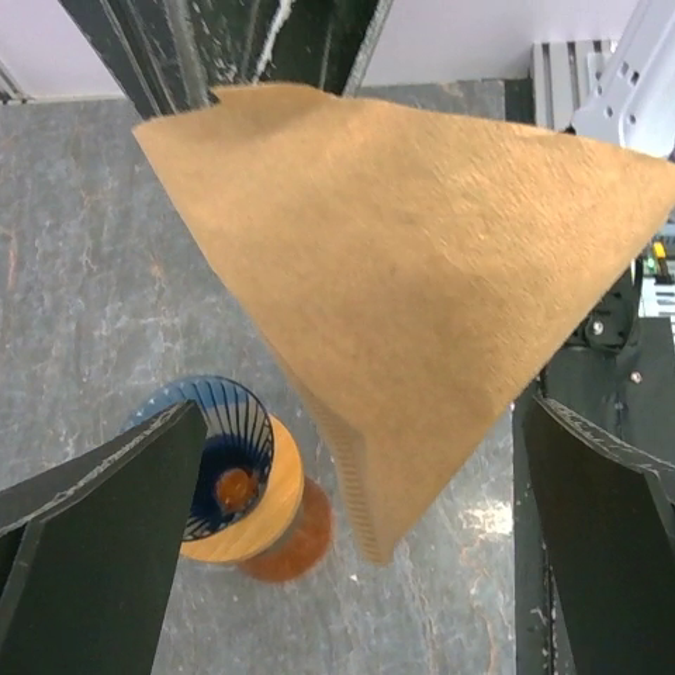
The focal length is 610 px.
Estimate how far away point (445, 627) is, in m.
0.455
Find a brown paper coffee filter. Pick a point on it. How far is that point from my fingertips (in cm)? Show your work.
Where the fingertips would meet: pixel (362, 415), depth ≈ 14.9 cm
Brown paper coffee filter: pixel (391, 221), depth ≈ 10.3 cm
Ahead = object depth - fingertip depth = 10.3 - 14.9 = -4.6 cm
Right of the fingertips ≈ 0.5 cm
Down from the fingertips ≈ -3.9 cm
Distance = √(ahead² + right² + down²) = √((-4.6)² + 0.5² + (-3.9)²) = 6.1 cm
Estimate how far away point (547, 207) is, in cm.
10.0
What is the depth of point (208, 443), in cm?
39.4
